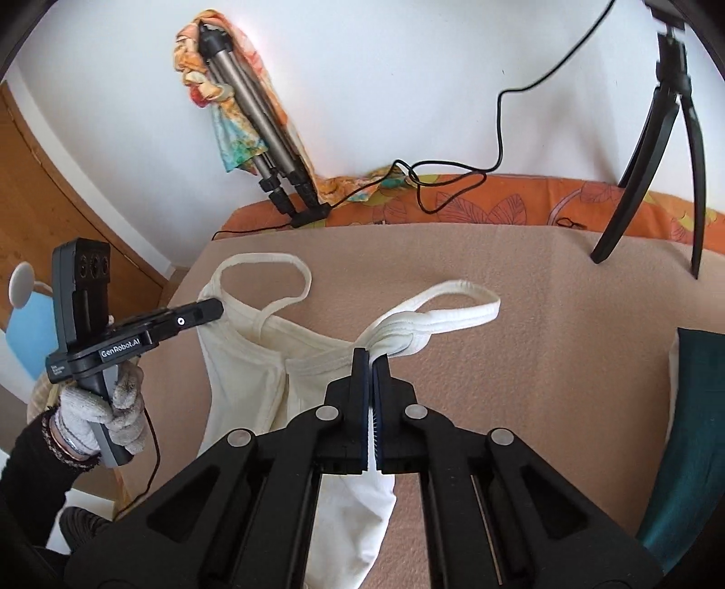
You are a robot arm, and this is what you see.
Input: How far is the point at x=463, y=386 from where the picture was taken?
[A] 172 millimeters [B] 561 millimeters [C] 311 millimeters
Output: A
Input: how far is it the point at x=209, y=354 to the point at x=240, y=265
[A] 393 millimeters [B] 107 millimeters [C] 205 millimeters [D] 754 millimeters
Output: C
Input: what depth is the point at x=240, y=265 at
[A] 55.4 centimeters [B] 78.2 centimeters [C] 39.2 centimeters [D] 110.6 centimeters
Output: C
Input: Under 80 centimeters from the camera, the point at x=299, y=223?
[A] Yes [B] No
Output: A
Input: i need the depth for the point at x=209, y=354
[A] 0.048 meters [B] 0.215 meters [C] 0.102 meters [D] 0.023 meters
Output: B
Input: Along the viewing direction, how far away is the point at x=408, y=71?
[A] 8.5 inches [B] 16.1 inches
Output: A
